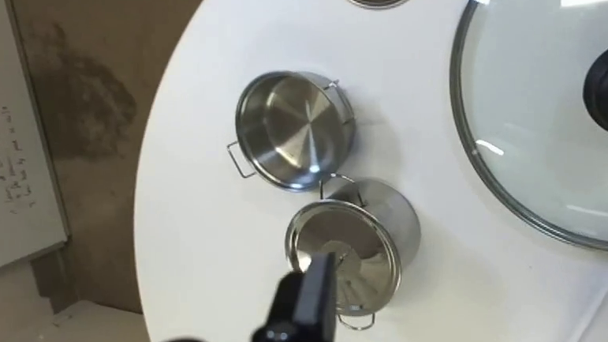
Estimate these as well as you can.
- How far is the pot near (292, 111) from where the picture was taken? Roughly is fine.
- 19 inches
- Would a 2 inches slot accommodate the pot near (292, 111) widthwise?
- nope
